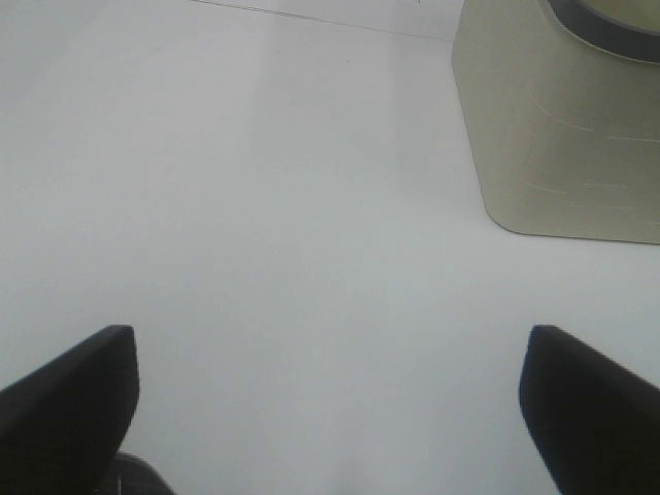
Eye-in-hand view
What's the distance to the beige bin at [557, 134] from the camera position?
Around 38.1 cm
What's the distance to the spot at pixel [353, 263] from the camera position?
Around 43.0 cm
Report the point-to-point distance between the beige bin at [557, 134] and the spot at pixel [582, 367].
Around 32.3 cm
